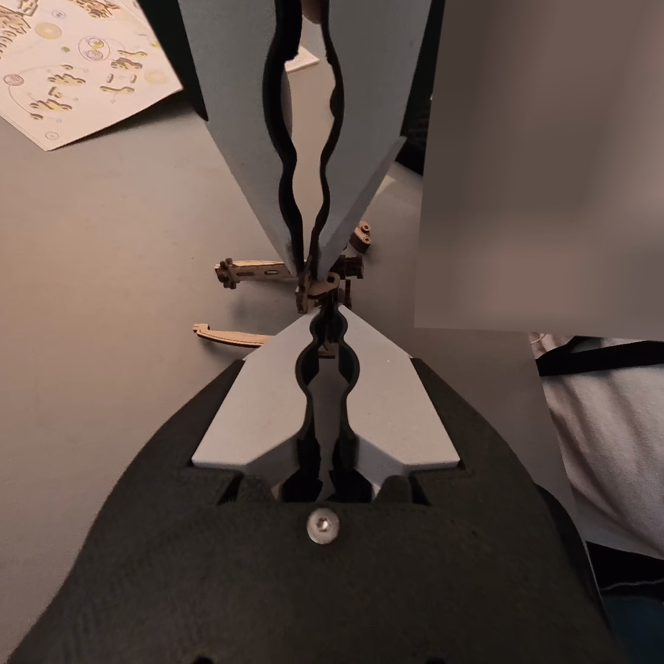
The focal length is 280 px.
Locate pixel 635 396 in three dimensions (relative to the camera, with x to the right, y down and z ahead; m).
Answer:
(0.196, 0.041, 0.180)

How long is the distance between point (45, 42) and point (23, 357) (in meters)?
0.233

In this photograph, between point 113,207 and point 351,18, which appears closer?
point 351,18

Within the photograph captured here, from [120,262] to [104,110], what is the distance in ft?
0.405

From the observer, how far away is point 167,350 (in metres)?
0.151

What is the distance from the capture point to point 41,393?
126mm

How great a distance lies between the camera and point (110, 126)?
196mm

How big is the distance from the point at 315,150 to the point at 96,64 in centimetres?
16.8

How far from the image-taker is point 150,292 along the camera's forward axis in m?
0.160

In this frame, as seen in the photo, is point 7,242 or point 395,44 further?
point 7,242

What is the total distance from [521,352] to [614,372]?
0.196 feet

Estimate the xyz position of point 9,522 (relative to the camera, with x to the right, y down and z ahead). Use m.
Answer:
(-0.124, 0.073, 0.107)

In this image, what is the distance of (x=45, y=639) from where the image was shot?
41 millimetres

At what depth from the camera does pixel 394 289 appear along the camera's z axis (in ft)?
0.736

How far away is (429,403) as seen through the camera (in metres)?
0.079

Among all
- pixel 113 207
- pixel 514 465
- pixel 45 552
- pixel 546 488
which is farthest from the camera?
pixel 546 488

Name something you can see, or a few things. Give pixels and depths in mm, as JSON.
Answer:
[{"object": "table", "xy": [108, 251], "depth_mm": 161}, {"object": "assembly", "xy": [318, 287], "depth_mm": 130}]

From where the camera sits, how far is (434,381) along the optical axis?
0.285 ft
